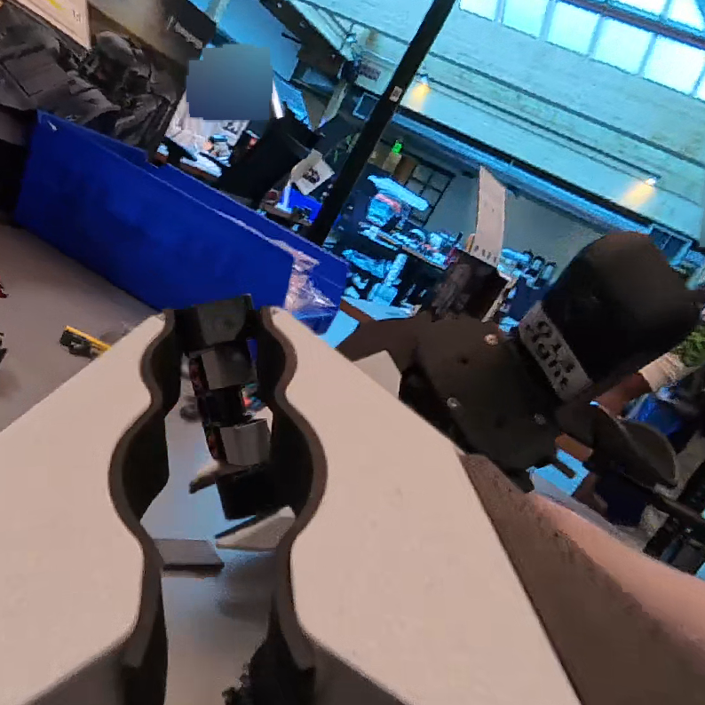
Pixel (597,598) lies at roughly 7.9 cm from the camera.
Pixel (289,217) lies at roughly 393.2 cm from the camera.
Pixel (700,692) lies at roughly 7.1 cm from the camera.
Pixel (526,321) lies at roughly 32.6 cm from the camera.
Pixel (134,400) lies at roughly 10.0 cm from the camera.
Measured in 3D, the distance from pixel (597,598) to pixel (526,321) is 25.3 cm.
